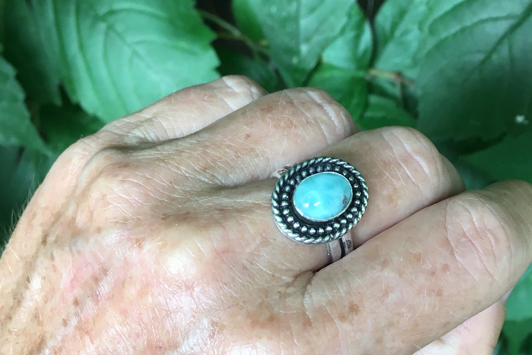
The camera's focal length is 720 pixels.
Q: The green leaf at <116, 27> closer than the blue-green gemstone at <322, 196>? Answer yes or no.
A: no
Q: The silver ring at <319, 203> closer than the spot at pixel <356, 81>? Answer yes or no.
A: yes
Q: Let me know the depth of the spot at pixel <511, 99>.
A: I'd say 18.1 centimeters.
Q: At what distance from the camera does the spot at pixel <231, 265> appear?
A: I'd estimate 15.1 centimeters.
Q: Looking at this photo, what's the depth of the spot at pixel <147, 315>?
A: Looks like 15.4 centimeters.
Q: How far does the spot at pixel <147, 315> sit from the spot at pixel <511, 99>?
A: It's about 10.3 centimeters.
